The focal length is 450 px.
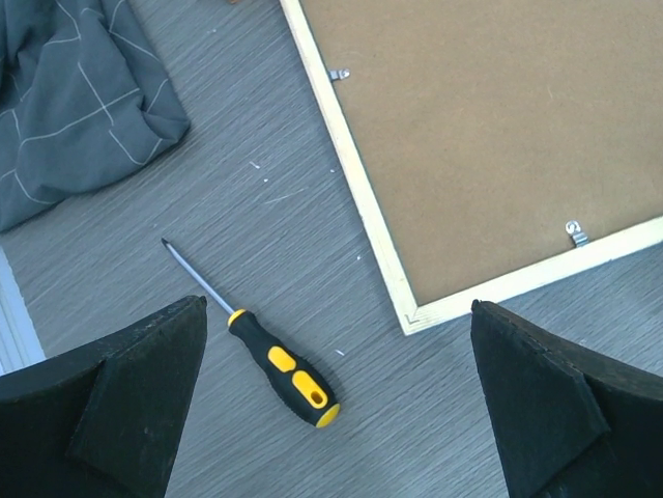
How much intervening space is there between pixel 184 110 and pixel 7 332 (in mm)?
259

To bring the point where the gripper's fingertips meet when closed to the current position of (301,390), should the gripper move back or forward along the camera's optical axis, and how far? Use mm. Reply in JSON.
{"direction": "forward", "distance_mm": 143}

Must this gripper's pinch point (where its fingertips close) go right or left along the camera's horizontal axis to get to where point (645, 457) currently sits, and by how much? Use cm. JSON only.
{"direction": "right", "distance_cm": 4.3}

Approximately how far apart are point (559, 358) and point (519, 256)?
226mm

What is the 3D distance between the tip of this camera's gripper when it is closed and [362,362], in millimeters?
177

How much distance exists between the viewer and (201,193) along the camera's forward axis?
14.93 inches

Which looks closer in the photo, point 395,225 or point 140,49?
point 395,225

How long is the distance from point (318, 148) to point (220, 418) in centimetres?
22.0

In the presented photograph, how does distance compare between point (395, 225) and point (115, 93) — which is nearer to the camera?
point (395, 225)

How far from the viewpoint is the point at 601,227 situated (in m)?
0.290

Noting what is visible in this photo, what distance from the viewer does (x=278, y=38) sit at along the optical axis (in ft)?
1.285

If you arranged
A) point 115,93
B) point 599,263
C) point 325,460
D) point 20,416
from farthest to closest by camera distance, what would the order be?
point 115,93 > point 325,460 > point 599,263 > point 20,416

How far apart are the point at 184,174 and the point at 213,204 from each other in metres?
0.042

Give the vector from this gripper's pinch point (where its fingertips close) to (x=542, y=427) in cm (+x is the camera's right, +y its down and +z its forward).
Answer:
(4.3, 2.0, -5.5)

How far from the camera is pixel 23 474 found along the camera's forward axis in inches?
2.60

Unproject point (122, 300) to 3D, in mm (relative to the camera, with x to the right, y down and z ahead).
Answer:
(-174, 43, 378)

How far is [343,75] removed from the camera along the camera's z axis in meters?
0.365

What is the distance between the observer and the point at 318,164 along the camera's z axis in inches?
13.99

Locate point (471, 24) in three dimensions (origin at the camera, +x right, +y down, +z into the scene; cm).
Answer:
(11.0, -17.5, 34.5)

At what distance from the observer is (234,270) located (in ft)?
1.168

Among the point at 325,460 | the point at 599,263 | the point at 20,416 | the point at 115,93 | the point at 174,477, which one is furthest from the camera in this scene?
the point at 115,93

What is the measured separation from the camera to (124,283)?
1.249 ft

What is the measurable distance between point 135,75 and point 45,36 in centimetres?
9.8

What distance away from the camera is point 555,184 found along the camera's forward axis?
11.94 inches

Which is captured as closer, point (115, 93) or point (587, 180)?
point (587, 180)

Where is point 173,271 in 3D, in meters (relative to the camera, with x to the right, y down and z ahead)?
(-0.129, 0.018, 0.371)

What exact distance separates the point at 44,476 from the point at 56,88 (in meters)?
0.427
